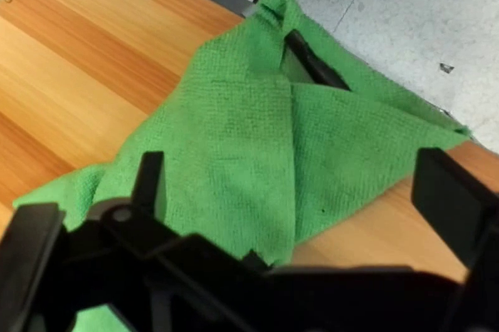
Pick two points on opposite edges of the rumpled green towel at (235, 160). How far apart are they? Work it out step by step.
Real size ≈ 10.5 cm
Opposite edges: (177, 86), (301, 243)
Size in pixels = √((301 − 177)² + (243 − 86)²) = 200 px
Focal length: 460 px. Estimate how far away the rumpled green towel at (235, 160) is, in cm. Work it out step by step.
Distance = focal length × real size / size in pixels = 460 × 10.5 / 200 = 24.1 cm
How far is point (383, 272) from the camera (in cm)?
9.1
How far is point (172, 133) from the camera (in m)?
0.249
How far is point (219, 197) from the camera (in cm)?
23.7
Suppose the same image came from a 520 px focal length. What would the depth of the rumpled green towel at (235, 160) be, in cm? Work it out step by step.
Distance = focal length × real size / size in pixels = 520 × 10.5 / 200 = 27.3 cm
